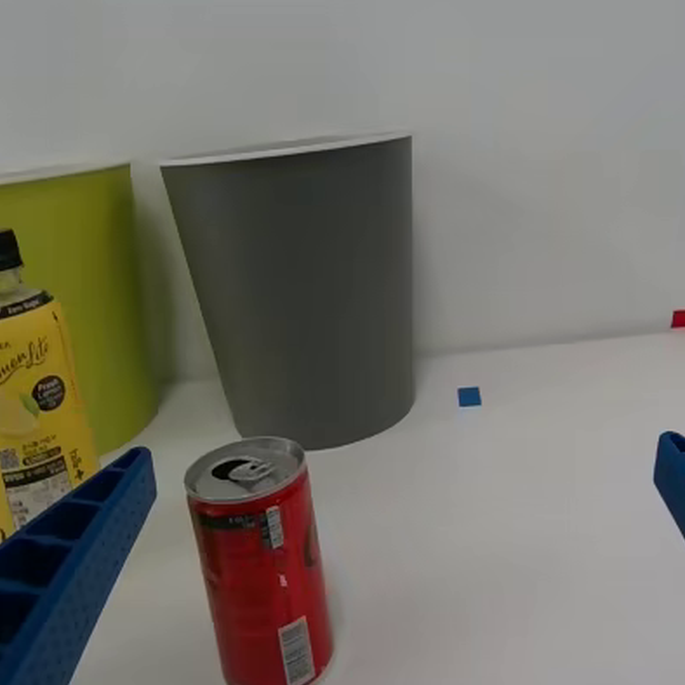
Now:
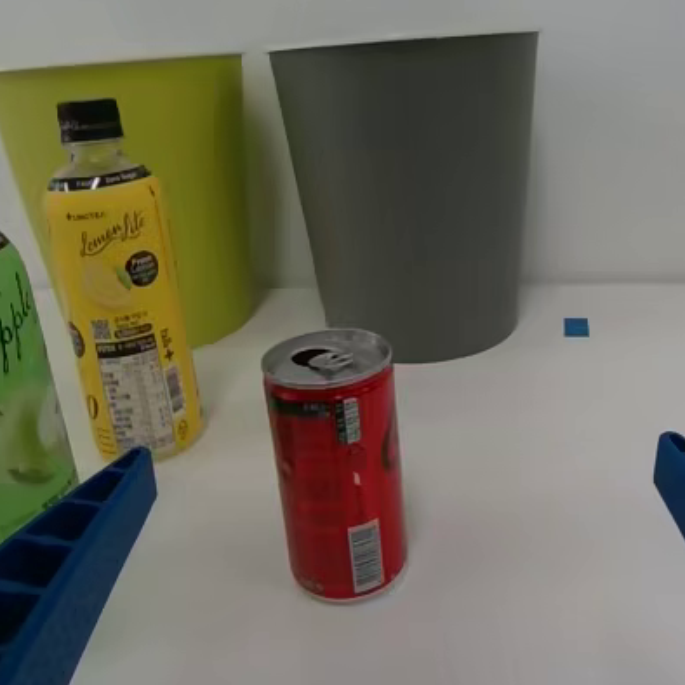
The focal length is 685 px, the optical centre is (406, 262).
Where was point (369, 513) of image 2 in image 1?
[296, 612]
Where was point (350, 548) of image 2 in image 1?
[281, 648]
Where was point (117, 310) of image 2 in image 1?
[24, 437]
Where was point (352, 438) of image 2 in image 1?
[276, 544]
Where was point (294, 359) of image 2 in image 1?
[214, 472]
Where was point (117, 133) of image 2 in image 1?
[16, 262]
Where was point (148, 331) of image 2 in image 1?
[57, 454]
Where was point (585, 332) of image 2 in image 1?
[477, 401]
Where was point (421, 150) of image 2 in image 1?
[313, 251]
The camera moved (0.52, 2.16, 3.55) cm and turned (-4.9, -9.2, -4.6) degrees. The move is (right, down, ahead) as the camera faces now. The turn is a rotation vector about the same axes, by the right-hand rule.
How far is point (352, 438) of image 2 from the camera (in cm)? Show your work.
In image 1: (276, 544)
Lens distortion: small
Without the rotation = (276, 544) rotated by (4.9, 9.2, 4.6) degrees = (371, 467)
Disparity in y = 467 − 438 = 29 px
Pixels from centre = 467 − 262 = 205 px
Depth = (focal length × move down − pixels from centre × move ahead) ÷ disparity = (685 × 2.16 − 205 × 3.55) ÷ 29 = (1479.6 − 727.75) ÷ 29 = 751.85 ÷ 29 = 25.9 cm
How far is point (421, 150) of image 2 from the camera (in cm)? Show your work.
In image 1: (313, 251)
Lens distortion: small
Without the rotation = (313, 251) rotated by (4.9, 9.2, 4.6) degrees = (427, 189)
Disparity in y = 189 − 150 = 39 px
Pixels from centre = 189 − 262 = -73 px
Depth = (focal length × move down − pixels from centre × move ahead) ÷ disparity = (685 × 2.16 − (-73) × 3.55) ÷ 39 = (1479.6 − (-259.15)) ÷ 39 = 1738.75 ÷ 39 = 44.6 cm
